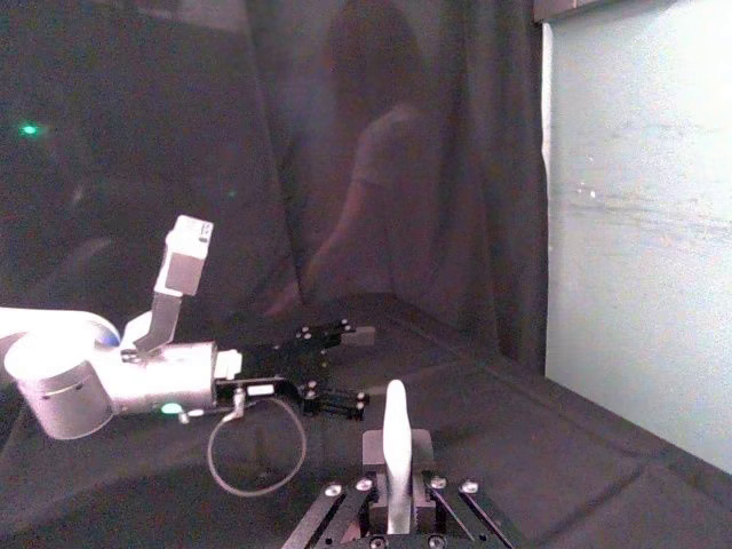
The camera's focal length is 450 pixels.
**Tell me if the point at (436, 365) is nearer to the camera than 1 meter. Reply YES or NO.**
YES

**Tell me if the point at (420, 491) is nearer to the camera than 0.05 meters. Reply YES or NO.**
NO

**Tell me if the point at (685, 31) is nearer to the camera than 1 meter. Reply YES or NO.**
YES

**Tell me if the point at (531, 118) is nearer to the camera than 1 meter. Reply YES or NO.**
YES

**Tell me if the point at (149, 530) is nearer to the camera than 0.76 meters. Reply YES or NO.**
YES

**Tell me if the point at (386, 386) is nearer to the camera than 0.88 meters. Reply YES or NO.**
YES

